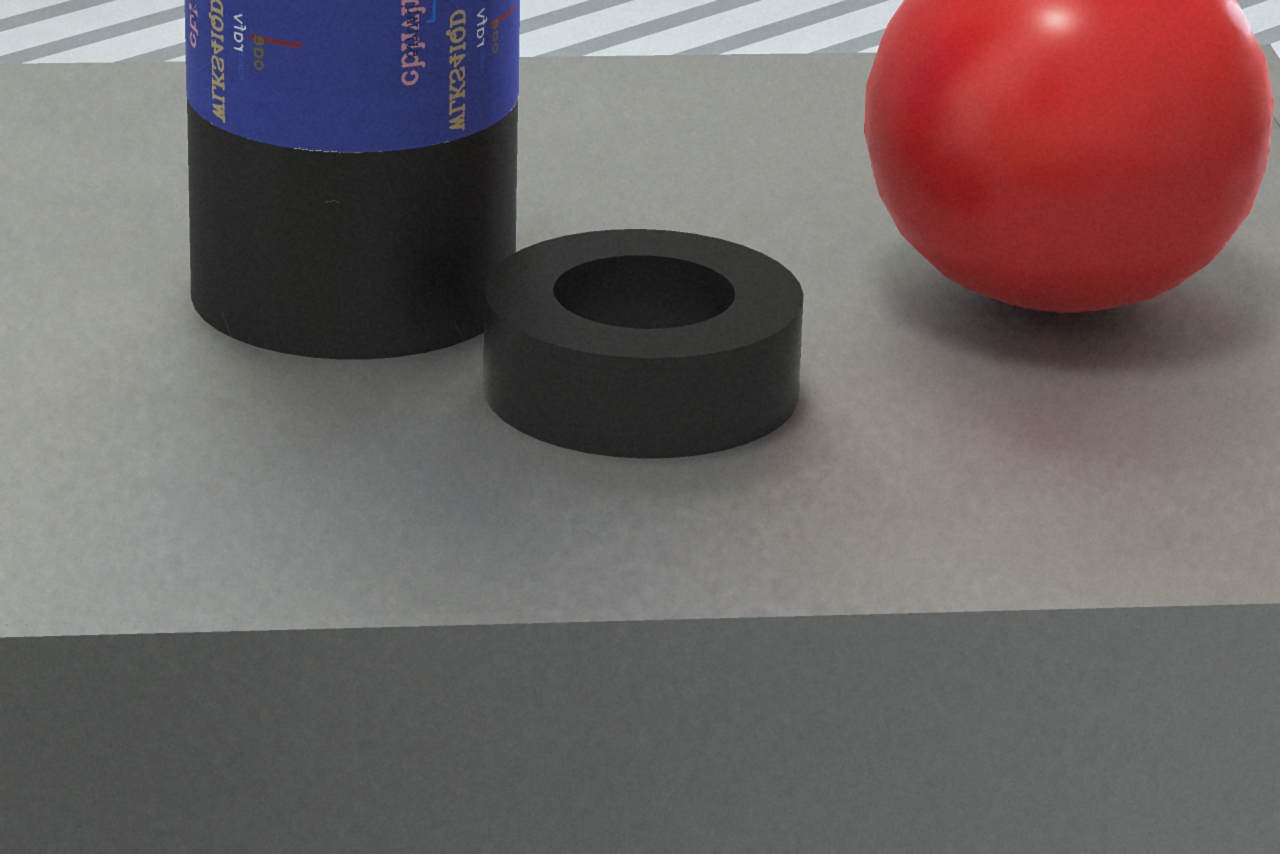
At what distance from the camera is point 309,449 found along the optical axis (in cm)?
75.8

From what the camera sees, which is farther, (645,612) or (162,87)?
(162,87)

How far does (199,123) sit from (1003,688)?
0.600ft

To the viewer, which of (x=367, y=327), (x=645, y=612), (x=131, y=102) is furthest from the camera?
(x=131, y=102)

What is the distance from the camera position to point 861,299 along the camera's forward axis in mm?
822

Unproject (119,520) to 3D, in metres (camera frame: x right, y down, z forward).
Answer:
(-0.086, 0.015, 0.732)

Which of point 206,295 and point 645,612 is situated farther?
point 206,295

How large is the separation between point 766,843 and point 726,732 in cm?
2.2

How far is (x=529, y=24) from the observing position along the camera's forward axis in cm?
247.8

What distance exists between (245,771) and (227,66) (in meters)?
0.137

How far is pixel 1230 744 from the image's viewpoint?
0.727 meters

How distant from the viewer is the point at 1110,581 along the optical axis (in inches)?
28.42

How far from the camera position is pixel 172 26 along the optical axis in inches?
96.85

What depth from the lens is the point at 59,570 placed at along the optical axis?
28.18 inches

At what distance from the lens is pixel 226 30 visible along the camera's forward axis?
2.539 feet

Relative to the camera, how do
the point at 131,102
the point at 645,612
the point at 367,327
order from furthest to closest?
the point at 131,102 → the point at 367,327 → the point at 645,612

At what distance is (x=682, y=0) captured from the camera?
2.519 meters

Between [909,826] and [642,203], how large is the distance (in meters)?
0.178

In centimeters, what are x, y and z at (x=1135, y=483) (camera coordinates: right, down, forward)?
(8.5, 1.0, 75.5)

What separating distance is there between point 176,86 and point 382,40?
0.153 m

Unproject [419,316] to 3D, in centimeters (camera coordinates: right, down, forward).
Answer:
(-3.9, -2.0, 79.2)

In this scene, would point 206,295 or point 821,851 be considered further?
point 206,295

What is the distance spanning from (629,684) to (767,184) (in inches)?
7.34
